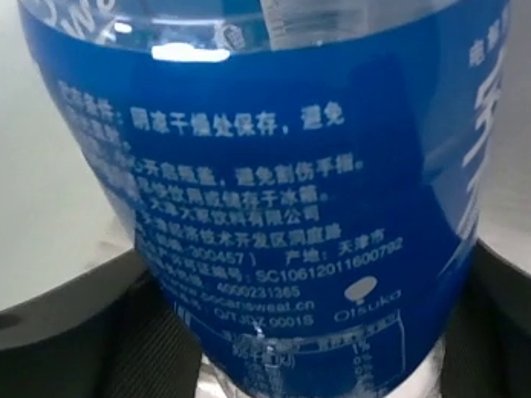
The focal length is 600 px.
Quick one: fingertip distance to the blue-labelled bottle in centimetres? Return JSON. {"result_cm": 9.2}
